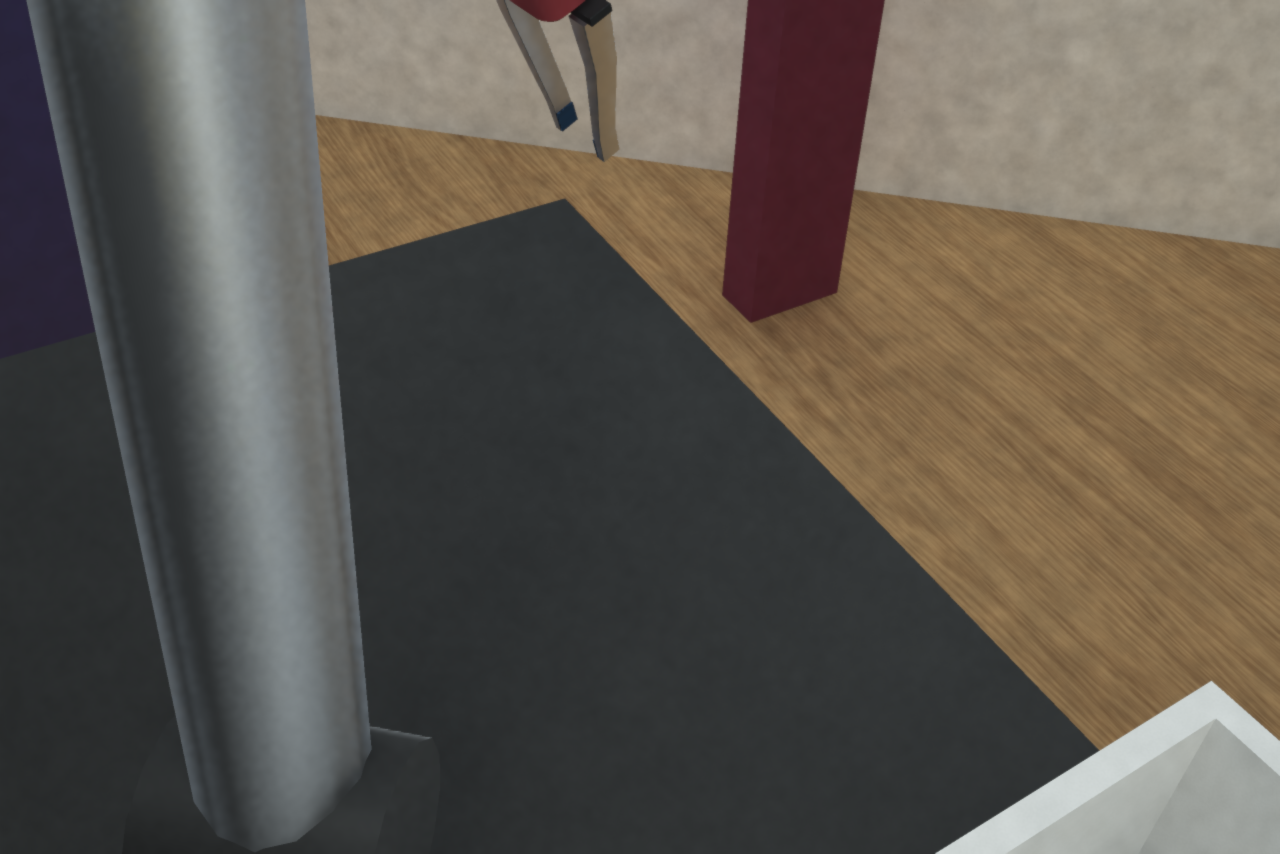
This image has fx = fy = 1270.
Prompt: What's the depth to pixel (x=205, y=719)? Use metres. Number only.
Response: 0.386

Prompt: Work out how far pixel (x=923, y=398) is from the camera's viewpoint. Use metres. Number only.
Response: 2.204

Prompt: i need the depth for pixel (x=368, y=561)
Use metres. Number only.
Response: 0.774

